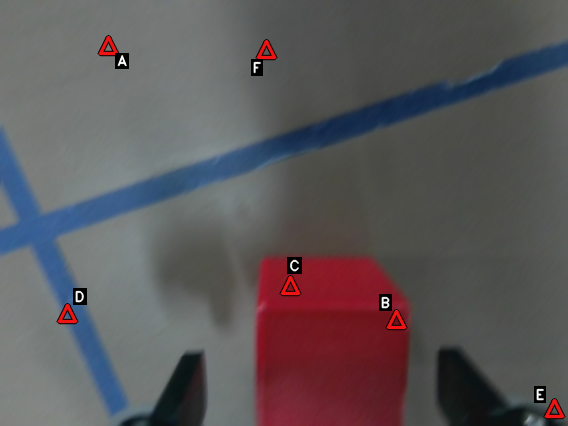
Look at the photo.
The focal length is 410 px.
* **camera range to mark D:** 0.173m
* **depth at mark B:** 0.125m
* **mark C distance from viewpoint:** 0.140m
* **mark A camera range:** 0.154m
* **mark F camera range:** 0.157m
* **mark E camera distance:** 0.194m
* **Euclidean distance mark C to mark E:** 0.153m
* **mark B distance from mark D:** 0.135m
